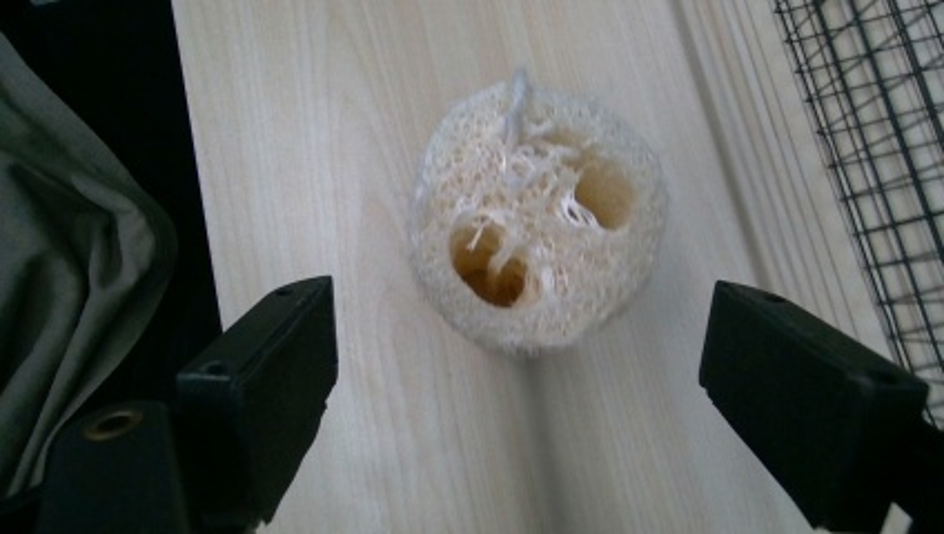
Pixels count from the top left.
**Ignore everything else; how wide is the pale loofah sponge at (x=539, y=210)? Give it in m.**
0.057

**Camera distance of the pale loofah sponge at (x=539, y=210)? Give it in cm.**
11.0

